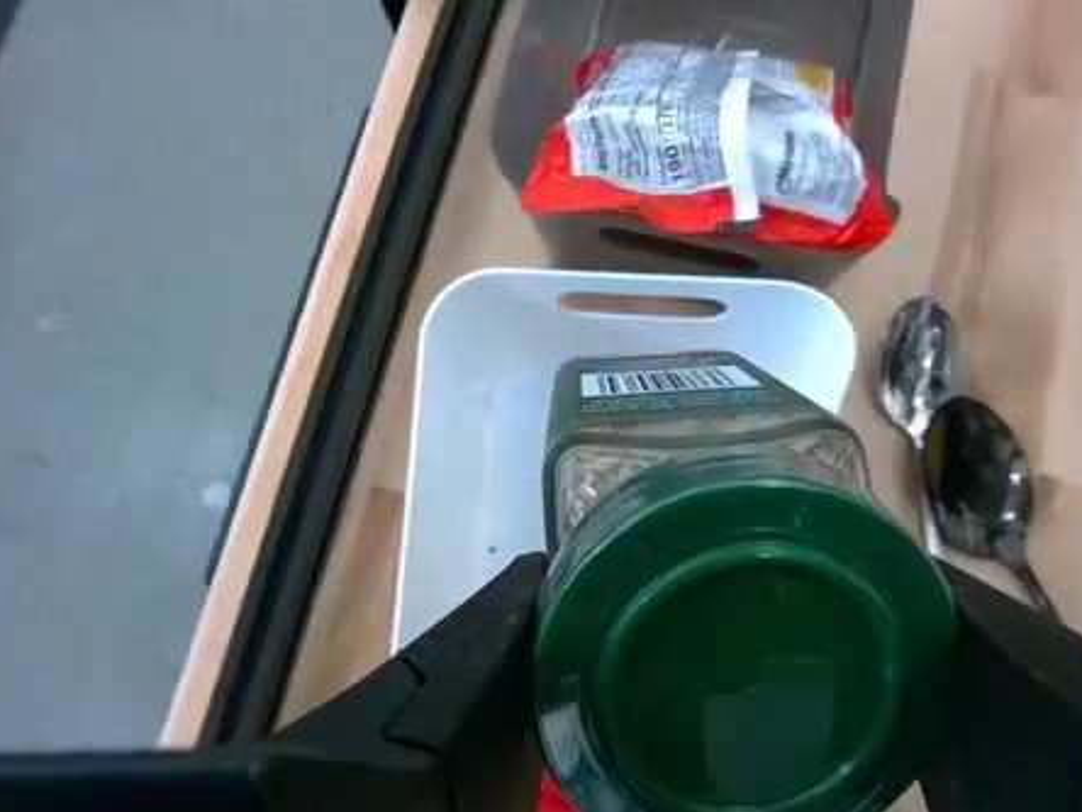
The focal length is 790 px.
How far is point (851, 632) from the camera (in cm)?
8.1
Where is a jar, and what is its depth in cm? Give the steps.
Location: (744, 610)
Endpoints: (540, 601), (953, 621)
Size in the image = √((953 − 540)² + (621 − 601)²) = 413 px
True size ≈ 4.4 cm
Depth = focal length × true size / size in the image = 790 × 4.4 / 413 = 8.4 cm
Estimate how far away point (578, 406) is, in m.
0.122
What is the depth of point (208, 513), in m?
1.191
